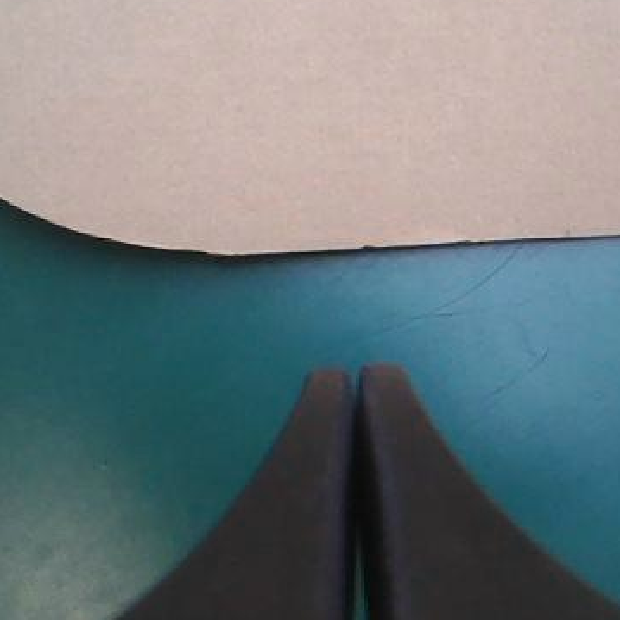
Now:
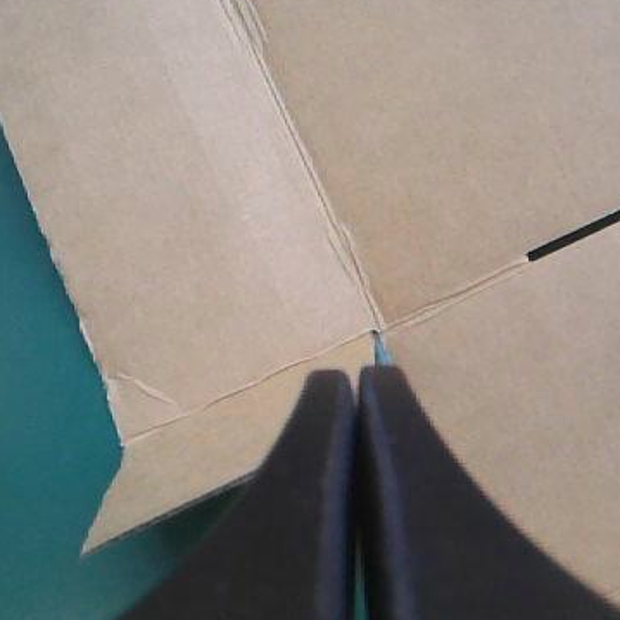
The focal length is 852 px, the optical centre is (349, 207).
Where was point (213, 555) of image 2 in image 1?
on the gripper
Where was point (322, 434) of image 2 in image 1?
on the gripper
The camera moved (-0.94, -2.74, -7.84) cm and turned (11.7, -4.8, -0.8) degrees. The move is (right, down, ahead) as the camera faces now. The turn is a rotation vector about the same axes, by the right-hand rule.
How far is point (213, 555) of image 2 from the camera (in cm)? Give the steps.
Same point in image 1: it moves with the camera, so can't triangulate
Depth ≈ 7.4 cm
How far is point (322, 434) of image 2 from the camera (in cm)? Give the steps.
Same point in image 1: it moves with the camera, so can't triangulate
Depth ≈ 9.6 cm
